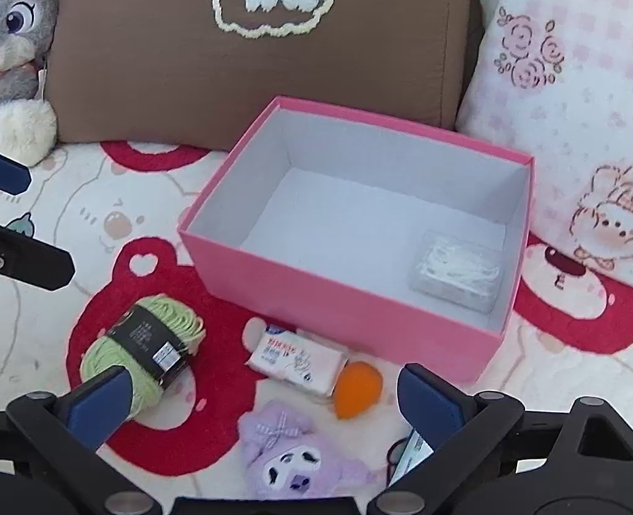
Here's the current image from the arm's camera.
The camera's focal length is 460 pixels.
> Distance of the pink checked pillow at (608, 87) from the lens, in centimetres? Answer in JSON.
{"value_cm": 33.5}
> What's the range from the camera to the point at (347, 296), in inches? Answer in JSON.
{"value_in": 13.8}
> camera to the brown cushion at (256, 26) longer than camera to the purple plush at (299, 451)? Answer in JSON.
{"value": true}
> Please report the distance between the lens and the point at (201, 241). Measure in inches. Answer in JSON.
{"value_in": 14.8}
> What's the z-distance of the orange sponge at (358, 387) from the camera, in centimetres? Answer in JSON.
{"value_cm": 37.7}
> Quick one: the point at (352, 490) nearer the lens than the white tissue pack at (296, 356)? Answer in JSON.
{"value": true}
